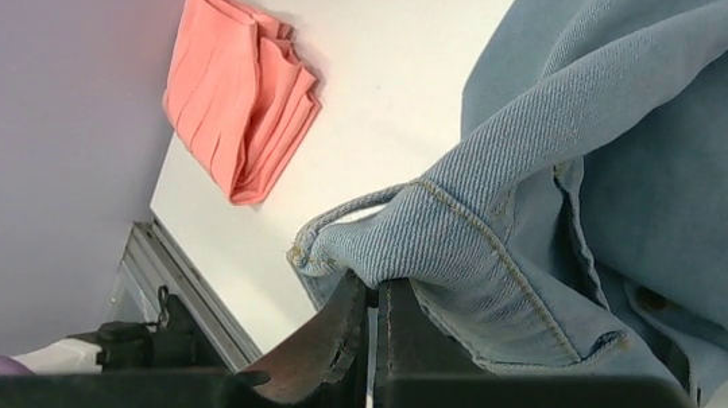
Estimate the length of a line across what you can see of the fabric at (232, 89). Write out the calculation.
Real size ≈ 19.5 cm
Edges: (196, 158), (272, 17)
Size in the image = sqrt((272 - 196)^2 + (158 - 17)^2) = 160 px
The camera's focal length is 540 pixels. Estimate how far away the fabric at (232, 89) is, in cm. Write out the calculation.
Depth = focal length * real size / size in the image = 540 * 19.5 / 160 = 65.8 cm
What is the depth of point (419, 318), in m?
0.10
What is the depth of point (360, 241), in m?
0.13
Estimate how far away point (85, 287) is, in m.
0.86
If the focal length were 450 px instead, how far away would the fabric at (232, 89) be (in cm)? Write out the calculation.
Depth = focal length * real size / size in the image = 450 * 19.5 / 160 = 54.8 cm
